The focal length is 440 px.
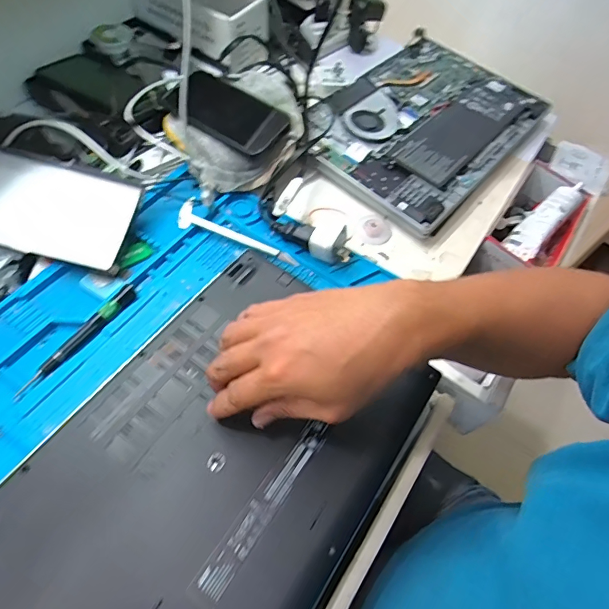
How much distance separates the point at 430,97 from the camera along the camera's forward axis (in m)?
0.65

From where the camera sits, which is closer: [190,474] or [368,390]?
[368,390]

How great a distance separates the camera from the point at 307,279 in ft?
1.56

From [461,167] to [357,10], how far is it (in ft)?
1.25

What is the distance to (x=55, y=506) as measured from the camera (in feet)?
1.04

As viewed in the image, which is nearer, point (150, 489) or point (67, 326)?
point (150, 489)

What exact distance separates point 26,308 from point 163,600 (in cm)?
28.6

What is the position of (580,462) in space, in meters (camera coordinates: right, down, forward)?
(0.179, 0.102, 0.279)

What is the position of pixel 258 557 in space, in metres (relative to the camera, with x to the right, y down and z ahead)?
(-0.033, 0.182, 0.313)

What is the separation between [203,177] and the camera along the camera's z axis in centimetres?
51.5

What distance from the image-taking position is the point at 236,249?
483 mm

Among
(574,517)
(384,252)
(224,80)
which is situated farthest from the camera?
(224,80)

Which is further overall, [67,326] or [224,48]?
[224,48]

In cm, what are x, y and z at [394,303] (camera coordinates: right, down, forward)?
(6.0, -0.1, 28.8)

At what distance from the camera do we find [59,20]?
2.092 ft

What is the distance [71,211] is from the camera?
45.3cm

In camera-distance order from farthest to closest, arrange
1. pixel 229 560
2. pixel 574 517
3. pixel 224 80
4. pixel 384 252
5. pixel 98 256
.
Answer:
1. pixel 224 80
2. pixel 384 252
3. pixel 98 256
4. pixel 229 560
5. pixel 574 517

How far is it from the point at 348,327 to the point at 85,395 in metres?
0.25

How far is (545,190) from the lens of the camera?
624mm

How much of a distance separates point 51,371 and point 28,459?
0.08 meters

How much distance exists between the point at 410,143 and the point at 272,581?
50.9 centimetres

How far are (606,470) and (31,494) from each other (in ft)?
1.27

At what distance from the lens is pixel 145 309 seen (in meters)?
0.42
